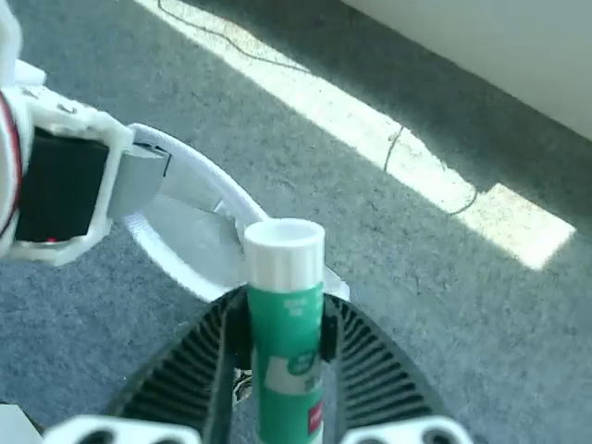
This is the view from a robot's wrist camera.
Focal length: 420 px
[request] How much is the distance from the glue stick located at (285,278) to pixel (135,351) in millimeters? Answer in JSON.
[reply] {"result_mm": 276}
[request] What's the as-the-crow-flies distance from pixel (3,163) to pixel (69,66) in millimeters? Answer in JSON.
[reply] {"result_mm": 407}
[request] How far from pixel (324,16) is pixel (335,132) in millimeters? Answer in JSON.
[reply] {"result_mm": 157}
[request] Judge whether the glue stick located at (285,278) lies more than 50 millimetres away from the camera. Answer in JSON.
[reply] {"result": true}
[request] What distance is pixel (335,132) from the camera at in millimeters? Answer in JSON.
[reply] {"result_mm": 427}
